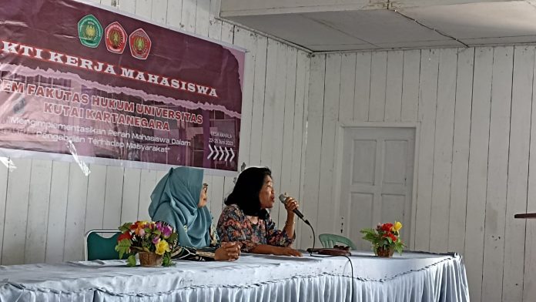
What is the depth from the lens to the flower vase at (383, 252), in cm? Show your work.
Edge pixels: (375, 251), (394, 251)
Physical span across the line of sight: about 12.7 cm
Apparent span = 394 - 375 = 19 px
Focal length: about 790 px
Distance = focal length * physical span / apparent span = 790 * 12.7 / 19 = 528.1 cm
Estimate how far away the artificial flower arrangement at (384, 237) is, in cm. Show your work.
Edge pixels: (363, 239), (401, 239)
Physical span across the line of sight: about 25.4 cm
Apparent span = 401 - 363 = 38 px
Distance = focal length * physical span / apparent span = 790 * 25.4 / 38 = 528.1 cm
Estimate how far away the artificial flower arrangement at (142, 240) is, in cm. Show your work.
Edge pixels: (116, 243), (176, 243)
Physical span across the line of sight: about 27.1 cm
Apparent span = 176 - 116 = 60 px
Distance = focal length * physical span / apparent span = 790 * 27.1 / 60 = 356.8 cm
